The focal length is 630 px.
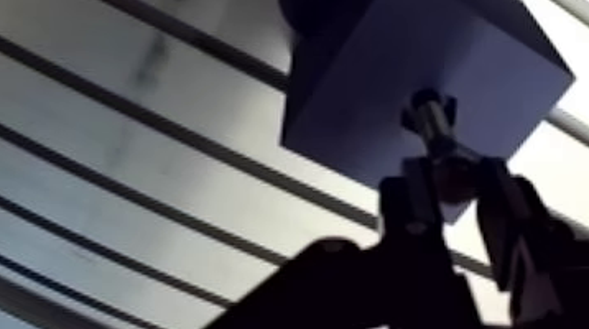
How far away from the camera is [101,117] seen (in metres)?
0.300

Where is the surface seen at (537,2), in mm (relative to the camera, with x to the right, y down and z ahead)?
(104, -69, 252)

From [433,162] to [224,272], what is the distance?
20.8 cm

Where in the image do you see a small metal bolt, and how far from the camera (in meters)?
(430,120), 0.192 meters

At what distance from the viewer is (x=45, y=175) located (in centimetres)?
32.4

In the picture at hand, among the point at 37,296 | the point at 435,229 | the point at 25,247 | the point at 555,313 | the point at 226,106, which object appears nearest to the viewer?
the point at 555,313

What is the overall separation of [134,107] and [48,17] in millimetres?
61

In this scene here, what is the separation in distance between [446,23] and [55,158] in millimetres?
224

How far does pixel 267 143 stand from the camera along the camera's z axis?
0.303 meters

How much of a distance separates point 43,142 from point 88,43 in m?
0.066

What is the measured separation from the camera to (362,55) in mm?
197

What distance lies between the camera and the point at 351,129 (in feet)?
0.698

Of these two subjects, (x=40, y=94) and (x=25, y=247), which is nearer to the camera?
(x=40, y=94)

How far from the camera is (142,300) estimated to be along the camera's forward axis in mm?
376

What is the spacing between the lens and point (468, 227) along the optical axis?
328 mm

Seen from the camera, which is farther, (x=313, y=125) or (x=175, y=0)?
(x=175, y=0)

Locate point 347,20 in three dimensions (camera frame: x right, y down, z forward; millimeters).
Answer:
(17, -47, 202)

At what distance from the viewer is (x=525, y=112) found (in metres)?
0.205

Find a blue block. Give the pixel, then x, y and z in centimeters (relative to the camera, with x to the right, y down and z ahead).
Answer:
(389, 53), at (3.0, -3.5, 19.6)
